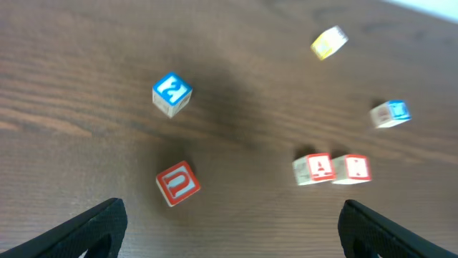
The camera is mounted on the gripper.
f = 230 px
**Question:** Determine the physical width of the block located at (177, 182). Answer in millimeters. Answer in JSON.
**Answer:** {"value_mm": 31}

